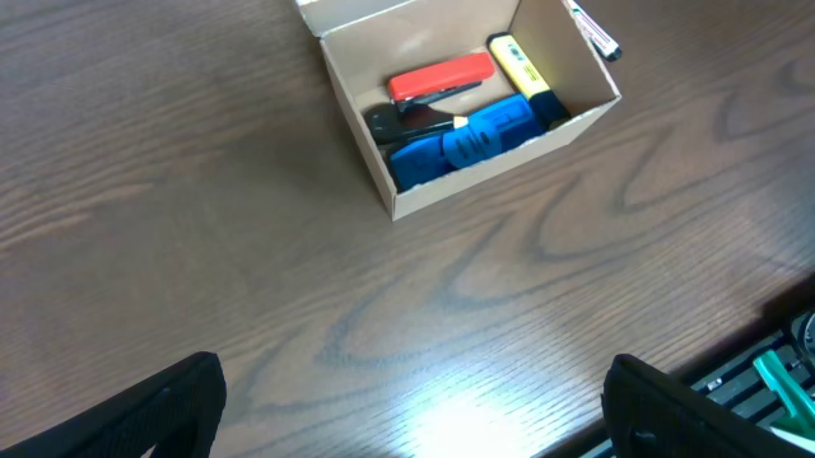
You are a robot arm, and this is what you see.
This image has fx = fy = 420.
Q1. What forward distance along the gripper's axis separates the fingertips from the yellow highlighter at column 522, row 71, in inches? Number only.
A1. 13.6

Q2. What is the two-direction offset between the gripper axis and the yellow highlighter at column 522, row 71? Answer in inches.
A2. right: 4.2; up: 1.4

